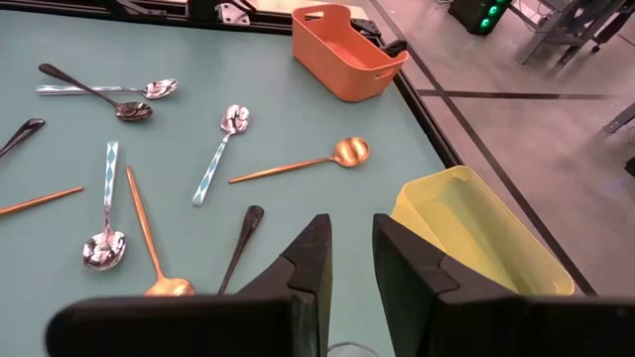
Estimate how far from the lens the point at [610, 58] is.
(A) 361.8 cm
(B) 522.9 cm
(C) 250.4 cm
A
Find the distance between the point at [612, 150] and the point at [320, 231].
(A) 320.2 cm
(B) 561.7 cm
A
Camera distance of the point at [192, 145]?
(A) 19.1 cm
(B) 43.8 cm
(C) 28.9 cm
B
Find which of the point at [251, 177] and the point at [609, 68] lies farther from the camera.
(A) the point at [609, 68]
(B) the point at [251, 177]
A
